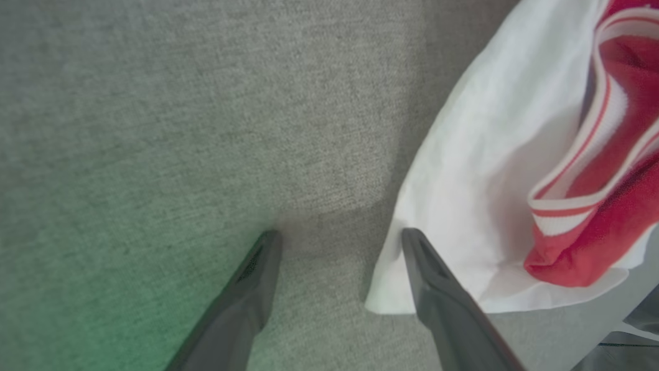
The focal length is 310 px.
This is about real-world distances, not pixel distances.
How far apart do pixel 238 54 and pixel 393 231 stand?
0.08m

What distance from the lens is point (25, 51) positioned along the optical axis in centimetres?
8.0

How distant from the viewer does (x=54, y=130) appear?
83 mm

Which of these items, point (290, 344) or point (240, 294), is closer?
point (240, 294)

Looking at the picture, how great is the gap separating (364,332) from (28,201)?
0.379ft

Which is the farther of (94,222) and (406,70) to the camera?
(406,70)

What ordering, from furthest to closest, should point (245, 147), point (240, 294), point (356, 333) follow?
point (356, 333) > point (245, 147) > point (240, 294)

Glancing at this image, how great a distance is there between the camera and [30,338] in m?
0.09

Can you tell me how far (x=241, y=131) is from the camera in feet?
0.32

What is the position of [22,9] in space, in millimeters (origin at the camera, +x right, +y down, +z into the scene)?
(-81, -46, 79)

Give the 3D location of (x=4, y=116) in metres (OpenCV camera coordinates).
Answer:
(-0.085, -0.018, 0.079)

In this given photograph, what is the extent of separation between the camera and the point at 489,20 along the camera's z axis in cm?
12.5

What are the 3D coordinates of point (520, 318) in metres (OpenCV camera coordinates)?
(0.103, 0.072, 0.157)

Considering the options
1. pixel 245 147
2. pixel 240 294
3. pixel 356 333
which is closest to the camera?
pixel 240 294

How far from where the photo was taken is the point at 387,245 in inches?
4.61

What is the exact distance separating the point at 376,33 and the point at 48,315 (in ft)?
0.44

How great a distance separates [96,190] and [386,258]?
9.6cm

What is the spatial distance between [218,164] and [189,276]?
3.6 cm

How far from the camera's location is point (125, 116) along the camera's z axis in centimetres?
8.8

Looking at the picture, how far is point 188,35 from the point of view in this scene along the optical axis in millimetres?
91

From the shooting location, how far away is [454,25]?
0.393 feet

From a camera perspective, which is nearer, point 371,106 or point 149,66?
point 149,66

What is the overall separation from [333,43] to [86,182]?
0.280 feet
